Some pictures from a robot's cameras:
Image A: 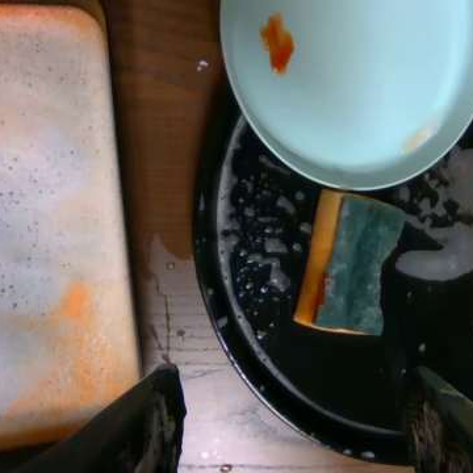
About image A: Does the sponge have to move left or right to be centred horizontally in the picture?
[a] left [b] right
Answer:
[a] left
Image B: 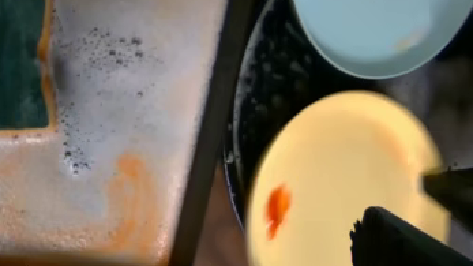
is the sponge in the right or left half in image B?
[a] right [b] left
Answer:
[b] left
